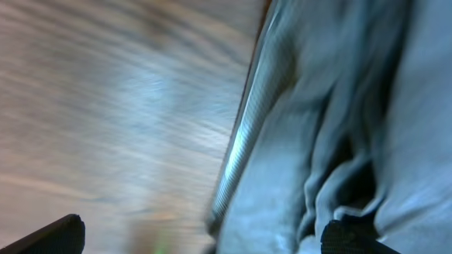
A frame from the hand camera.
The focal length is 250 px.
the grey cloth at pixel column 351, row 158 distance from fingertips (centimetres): 10.3
